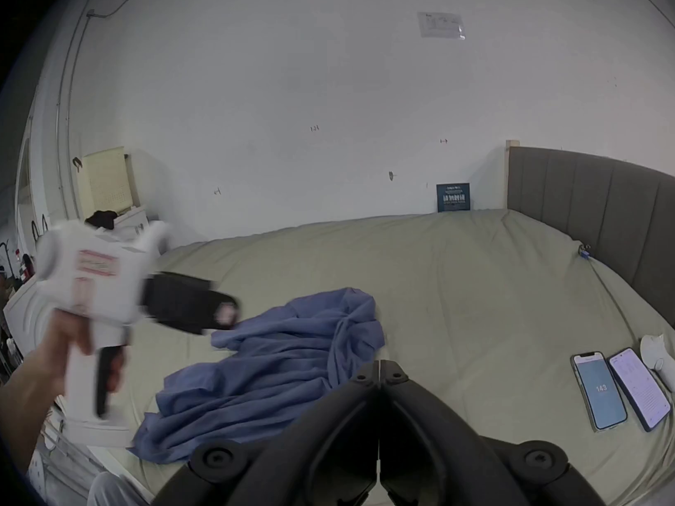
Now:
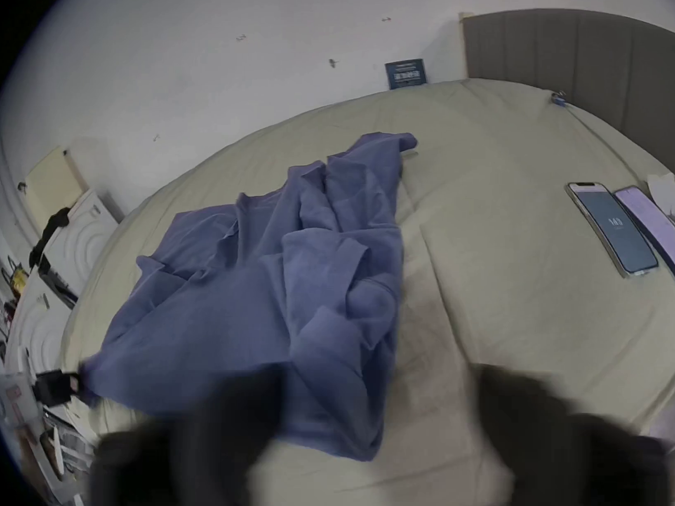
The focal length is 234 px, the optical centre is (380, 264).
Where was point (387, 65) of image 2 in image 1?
[438, 186]
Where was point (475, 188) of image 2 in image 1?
[502, 361]
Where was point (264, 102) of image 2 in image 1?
[324, 196]
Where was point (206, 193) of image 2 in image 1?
[268, 285]
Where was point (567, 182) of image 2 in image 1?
[572, 355]
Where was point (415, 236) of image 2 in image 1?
[456, 399]
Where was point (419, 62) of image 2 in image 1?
[466, 186]
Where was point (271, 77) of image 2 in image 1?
[335, 174]
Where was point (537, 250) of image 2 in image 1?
[535, 415]
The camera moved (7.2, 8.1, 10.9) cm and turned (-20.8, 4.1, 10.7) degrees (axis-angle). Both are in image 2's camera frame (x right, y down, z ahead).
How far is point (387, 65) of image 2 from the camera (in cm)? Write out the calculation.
Match in image 1: (438, 186)
Lens distortion: too large to triangulate
Estimated depth ≈ 79.4 cm
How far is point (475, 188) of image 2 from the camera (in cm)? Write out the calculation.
Match in image 1: (502, 361)
Lens distortion: too large to triangulate
Estimated depth ≈ 25.0 cm
